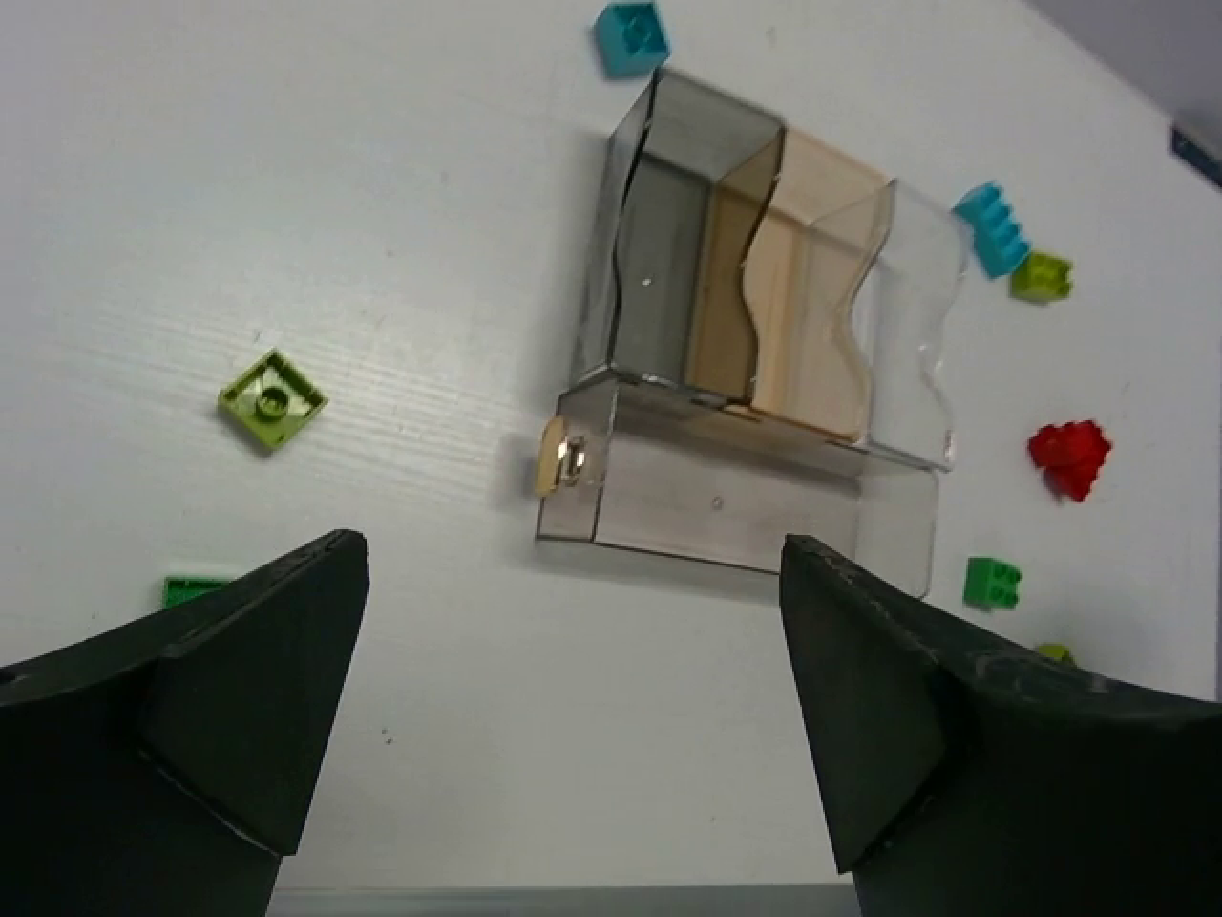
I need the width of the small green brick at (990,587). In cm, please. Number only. 3.6
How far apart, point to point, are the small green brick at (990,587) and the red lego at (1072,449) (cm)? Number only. 13.0
